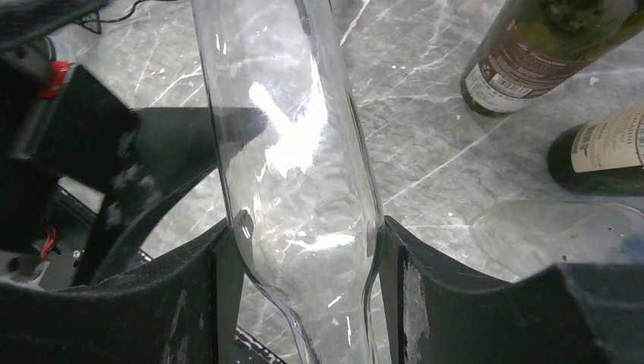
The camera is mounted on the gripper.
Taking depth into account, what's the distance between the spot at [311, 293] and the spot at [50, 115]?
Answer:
5.2 inches
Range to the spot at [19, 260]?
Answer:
5.3 inches
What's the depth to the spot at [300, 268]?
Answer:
4.9 inches
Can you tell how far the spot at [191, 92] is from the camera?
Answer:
16.7 inches
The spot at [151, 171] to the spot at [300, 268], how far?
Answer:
3.8 inches
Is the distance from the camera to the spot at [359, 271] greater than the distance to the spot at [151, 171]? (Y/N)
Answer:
N
